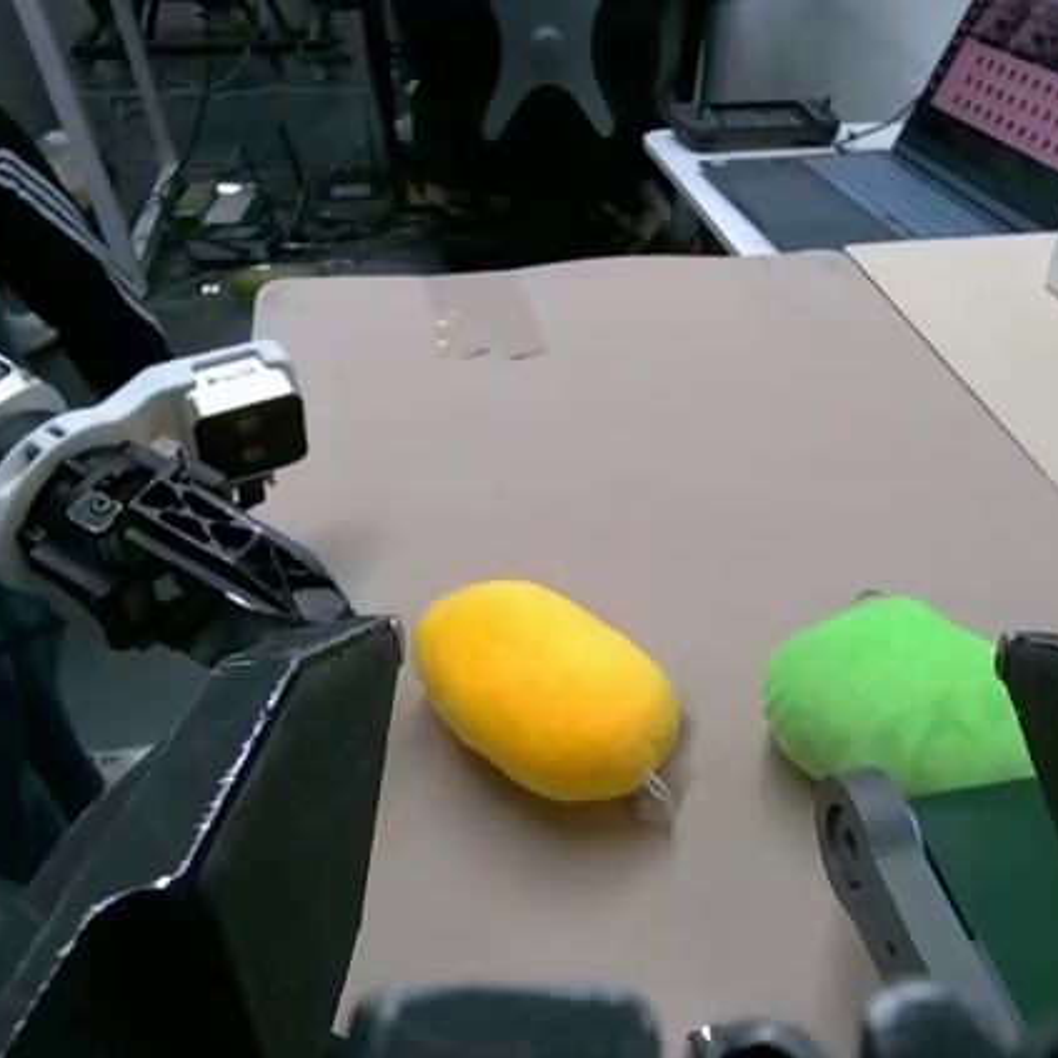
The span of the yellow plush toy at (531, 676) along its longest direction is 91 mm.
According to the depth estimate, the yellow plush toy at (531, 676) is 301 mm from the camera.
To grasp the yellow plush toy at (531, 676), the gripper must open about 58 mm.
